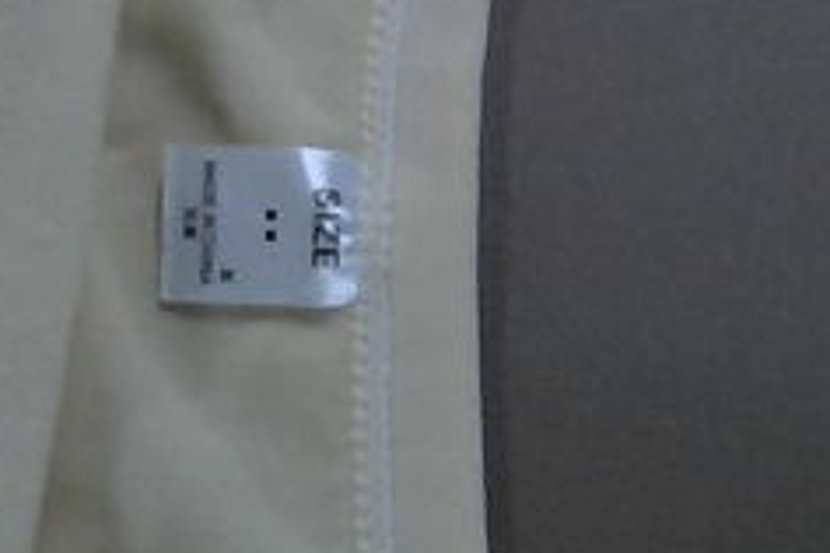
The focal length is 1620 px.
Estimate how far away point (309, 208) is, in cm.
20.4
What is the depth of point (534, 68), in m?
0.21
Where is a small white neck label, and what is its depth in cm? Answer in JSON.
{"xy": [257, 218], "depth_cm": 20.4}
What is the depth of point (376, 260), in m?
0.20
